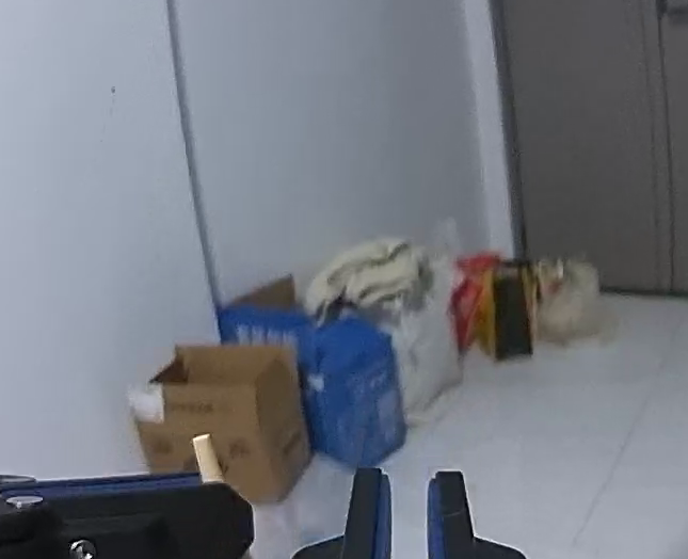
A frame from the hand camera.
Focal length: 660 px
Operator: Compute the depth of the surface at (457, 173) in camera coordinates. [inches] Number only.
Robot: 88.1
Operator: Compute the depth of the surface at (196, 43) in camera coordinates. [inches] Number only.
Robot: 50.1
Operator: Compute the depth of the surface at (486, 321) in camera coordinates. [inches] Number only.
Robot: 71.7
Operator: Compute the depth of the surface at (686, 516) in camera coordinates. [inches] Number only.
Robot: 39.4
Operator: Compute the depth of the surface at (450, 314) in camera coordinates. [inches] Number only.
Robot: 62.3
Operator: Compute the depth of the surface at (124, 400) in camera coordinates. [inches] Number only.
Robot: 45.3
